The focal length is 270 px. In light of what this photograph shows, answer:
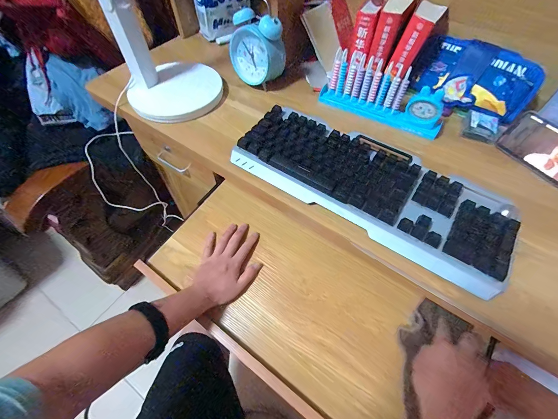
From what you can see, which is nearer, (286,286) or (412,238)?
(412,238)

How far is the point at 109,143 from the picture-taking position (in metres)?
0.730

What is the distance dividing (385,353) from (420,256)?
0.583 ft

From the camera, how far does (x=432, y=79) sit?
54.3 cm

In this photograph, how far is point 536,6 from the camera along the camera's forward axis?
471mm

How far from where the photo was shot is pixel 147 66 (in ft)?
1.750

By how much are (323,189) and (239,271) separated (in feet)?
0.729

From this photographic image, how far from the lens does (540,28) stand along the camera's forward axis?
478 millimetres

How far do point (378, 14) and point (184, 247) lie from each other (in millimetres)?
580

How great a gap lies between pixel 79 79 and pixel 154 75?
0.963ft

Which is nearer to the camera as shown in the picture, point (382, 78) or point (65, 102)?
point (382, 78)

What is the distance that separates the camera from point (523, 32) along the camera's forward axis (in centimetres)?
49.4

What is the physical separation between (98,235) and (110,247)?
63mm

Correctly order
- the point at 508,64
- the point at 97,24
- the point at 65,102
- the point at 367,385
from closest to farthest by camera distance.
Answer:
1. the point at 367,385
2. the point at 508,64
3. the point at 97,24
4. the point at 65,102

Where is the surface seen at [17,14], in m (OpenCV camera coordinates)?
(-0.607, -0.451, 0.619)

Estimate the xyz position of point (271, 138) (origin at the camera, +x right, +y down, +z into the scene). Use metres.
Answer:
(-0.014, -0.121, 0.457)

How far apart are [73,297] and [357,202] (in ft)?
4.284

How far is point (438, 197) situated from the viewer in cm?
39.8

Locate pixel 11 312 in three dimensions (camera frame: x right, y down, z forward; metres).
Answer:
(-1.011, 0.387, 1.008)

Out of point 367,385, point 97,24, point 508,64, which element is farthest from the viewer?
point 97,24

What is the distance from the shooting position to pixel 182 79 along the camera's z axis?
605mm

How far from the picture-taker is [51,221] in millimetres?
790

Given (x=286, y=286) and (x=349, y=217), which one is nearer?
(x=349, y=217)
